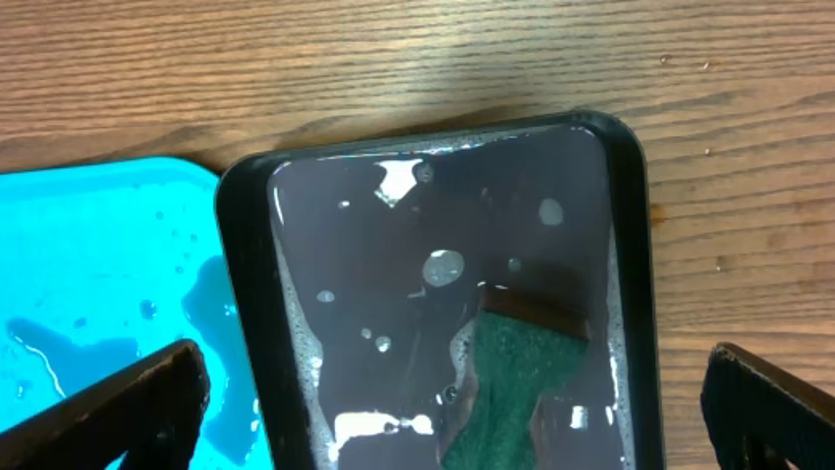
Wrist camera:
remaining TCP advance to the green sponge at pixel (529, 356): 114 mm
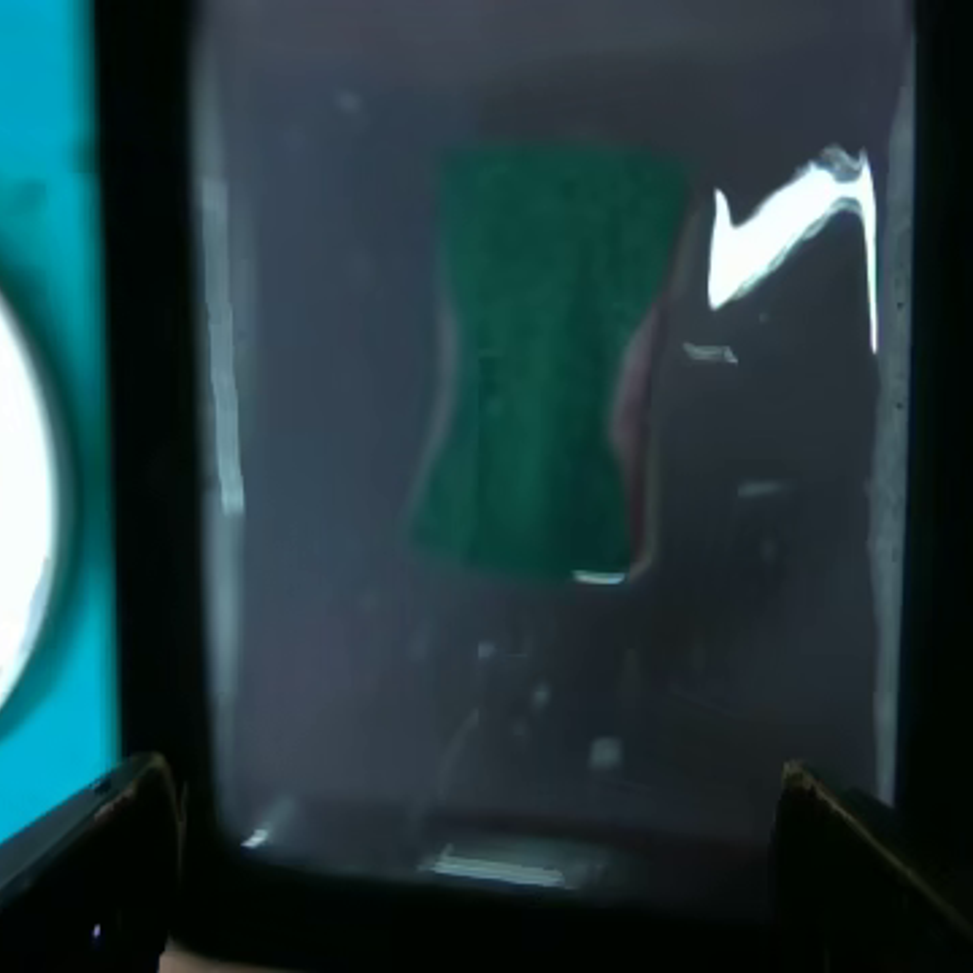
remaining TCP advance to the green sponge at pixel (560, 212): 131 mm
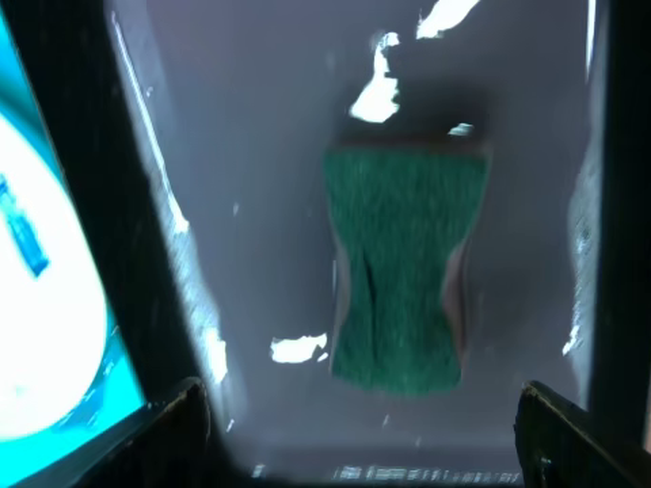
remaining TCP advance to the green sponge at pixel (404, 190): 62 mm
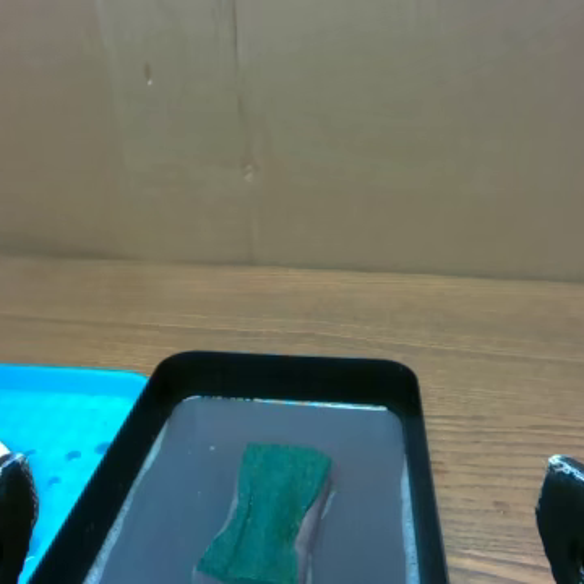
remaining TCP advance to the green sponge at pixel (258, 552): 113 mm
